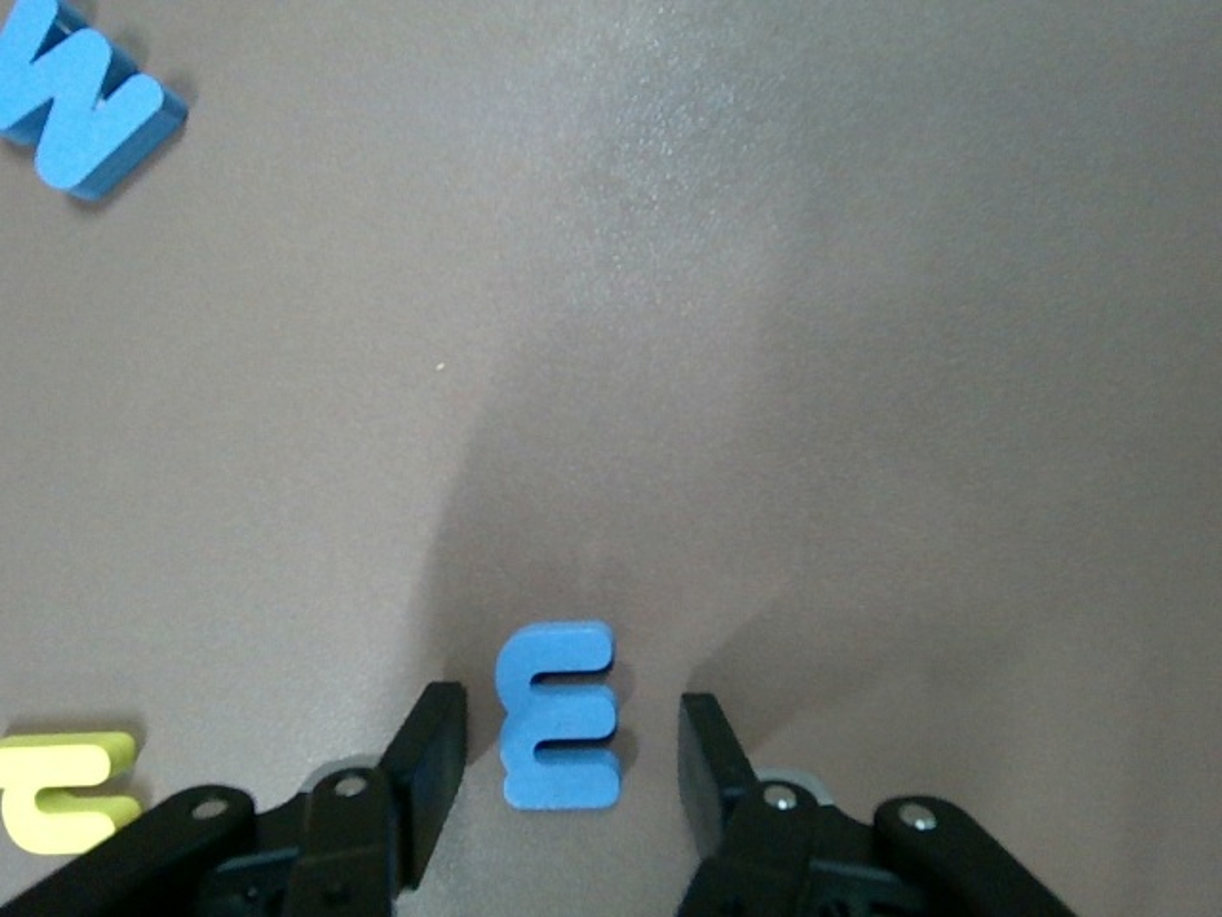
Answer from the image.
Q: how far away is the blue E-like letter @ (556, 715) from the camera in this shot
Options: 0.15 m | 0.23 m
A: 0.15 m
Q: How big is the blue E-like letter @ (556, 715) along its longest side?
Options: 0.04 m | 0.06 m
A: 0.04 m
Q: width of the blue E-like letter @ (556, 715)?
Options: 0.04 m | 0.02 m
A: 0.02 m
